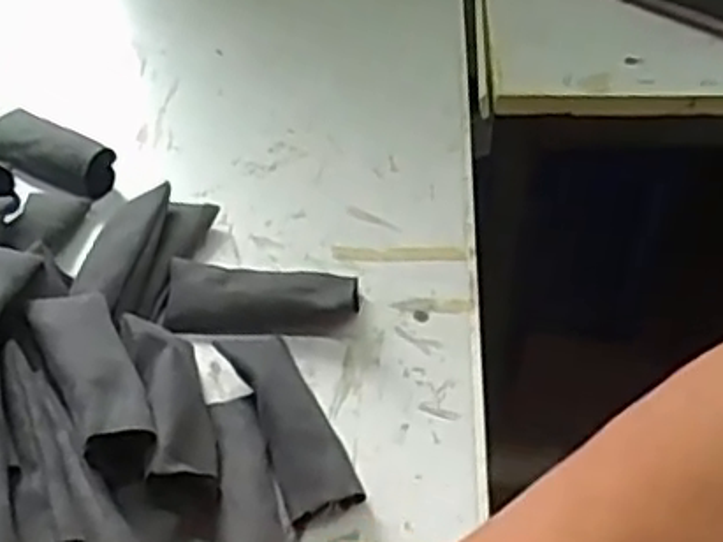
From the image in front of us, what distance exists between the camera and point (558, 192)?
997 millimetres

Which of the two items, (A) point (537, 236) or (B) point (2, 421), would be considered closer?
(B) point (2, 421)

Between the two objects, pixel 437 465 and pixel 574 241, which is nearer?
pixel 437 465

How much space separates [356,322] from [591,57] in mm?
262

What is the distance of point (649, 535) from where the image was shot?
0.290 meters

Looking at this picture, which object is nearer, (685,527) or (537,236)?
(685,527)

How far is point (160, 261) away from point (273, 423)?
0.435 ft

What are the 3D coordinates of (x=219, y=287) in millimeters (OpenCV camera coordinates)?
(-77, 9, 534)

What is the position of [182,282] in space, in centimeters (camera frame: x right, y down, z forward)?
(-9.9, 0.6, 54.1)

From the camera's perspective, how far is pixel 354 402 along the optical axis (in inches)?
19.95

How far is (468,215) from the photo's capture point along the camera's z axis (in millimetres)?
586

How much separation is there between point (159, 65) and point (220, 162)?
11.2cm

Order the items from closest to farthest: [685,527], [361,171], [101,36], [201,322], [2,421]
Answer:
[685,527] → [2,421] → [201,322] → [361,171] → [101,36]

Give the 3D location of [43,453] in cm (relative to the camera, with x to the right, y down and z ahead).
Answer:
(-13.6, 7.8, 41.9)

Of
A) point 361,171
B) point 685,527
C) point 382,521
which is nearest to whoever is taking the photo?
point 685,527

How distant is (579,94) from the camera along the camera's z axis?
0.638 metres

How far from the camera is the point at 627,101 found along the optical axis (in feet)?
2.107

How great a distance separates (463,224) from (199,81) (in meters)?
0.219

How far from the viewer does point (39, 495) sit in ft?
1.343

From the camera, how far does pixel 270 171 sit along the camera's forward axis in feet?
2.008

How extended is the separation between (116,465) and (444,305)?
7.90 inches

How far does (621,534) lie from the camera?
286 millimetres

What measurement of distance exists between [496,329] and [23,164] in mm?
682
